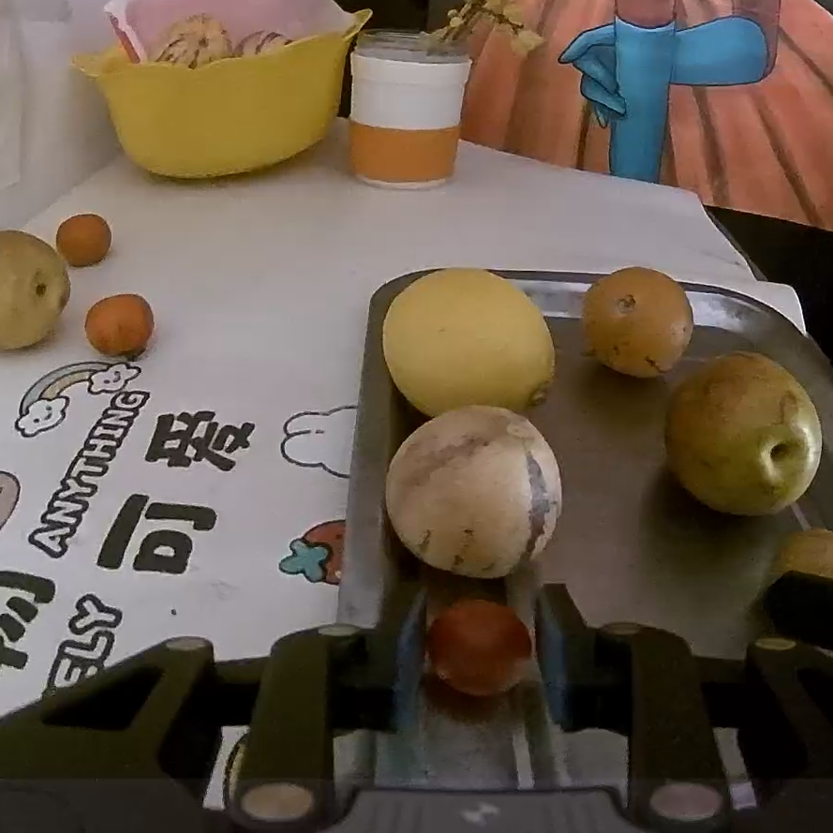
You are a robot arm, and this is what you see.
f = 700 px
Q: If you stood in front of the camera looking at it, would the yellow bowl @ (224, 104) be on your right?
A: yes
Q: Trimming the picture strip by strip from its bottom, does the loose pear @ (7, 290) survive longer than the green-yellow pear @ (743, 434)?
A: yes
Q: If the robot grabbed at the view's centre and missed the yellow bowl @ (224, 104), on which side of the yellow bowl @ (224, 104) did that attempt land, right or left?
A: right
Q: Which image half, right or left, should the arm drop a lid in so it shares a side with the part of the white printed table cover @ (214, 305)?
A: left
Q: To touch the brown-orange fruit @ (638, 334) and then the loose pear @ (7, 290), should the gripper travel to the left or right?
A: left
Q: Imagine a barrier running down the right edge of the frame. Which would be nearer to it sideways, the striped pale melon or the green-yellow pear @ (743, 434)?
A: the green-yellow pear
